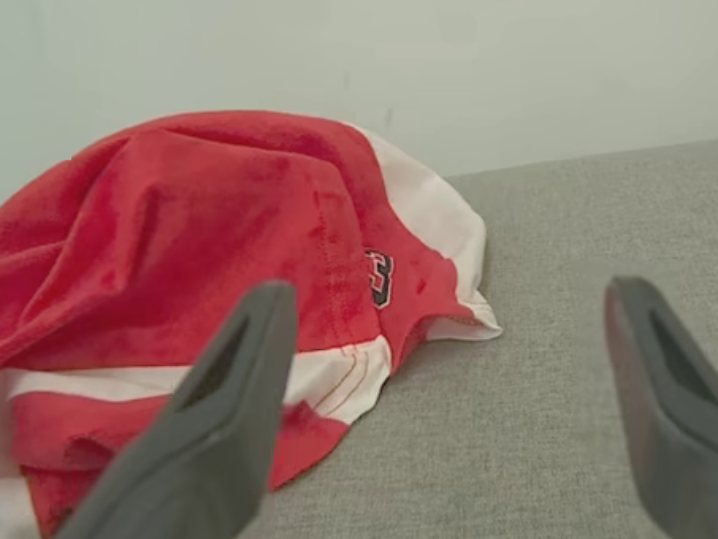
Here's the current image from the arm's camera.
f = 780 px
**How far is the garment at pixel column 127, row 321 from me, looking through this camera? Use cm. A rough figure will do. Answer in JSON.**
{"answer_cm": 27}

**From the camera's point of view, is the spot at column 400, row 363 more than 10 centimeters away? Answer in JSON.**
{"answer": true}

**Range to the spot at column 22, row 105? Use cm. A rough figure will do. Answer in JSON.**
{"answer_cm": 71}

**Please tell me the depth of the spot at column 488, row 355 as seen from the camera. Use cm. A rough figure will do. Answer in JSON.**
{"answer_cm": 29}

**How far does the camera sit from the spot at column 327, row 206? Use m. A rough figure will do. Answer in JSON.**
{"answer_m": 0.31}

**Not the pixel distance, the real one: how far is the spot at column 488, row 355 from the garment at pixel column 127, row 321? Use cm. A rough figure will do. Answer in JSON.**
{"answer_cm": 13}

